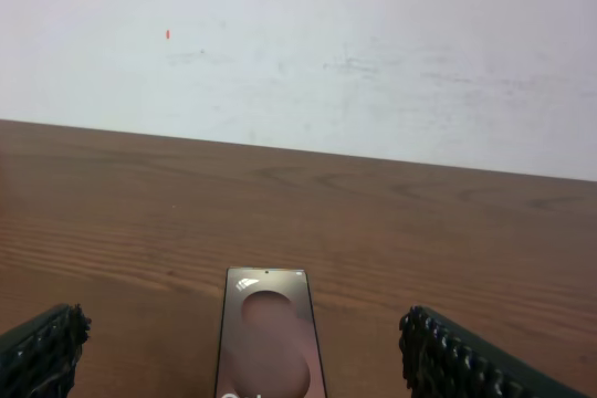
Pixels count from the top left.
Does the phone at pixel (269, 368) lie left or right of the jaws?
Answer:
right
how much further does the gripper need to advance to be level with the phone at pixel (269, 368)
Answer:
roughly 11.0 centimeters
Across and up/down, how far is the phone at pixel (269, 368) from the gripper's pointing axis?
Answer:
1.7 centimeters right, 15.4 centimeters down
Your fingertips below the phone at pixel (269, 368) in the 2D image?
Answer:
no
